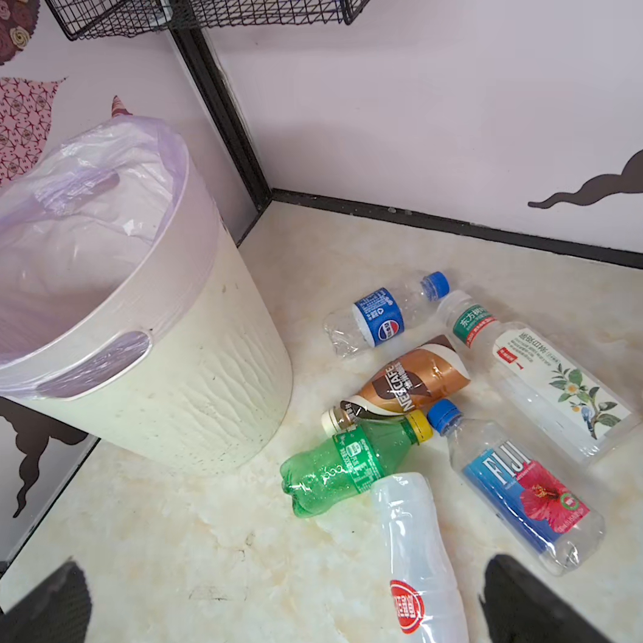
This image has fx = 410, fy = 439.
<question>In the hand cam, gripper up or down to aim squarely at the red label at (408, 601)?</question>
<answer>down</answer>
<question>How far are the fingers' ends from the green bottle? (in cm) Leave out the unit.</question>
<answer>32.6</answer>
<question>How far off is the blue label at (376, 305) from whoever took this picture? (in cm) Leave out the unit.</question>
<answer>48.7</answer>
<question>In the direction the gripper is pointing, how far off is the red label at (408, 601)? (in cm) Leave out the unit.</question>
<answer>15.1</answer>
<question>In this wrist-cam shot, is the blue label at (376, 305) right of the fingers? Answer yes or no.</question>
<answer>yes</answer>
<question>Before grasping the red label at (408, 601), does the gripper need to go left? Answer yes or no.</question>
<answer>no</answer>
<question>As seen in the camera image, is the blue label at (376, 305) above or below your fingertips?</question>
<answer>above</answer>
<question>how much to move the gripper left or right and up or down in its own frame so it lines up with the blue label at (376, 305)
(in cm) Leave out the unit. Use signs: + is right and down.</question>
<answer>(11.5, 9.1)</answer>
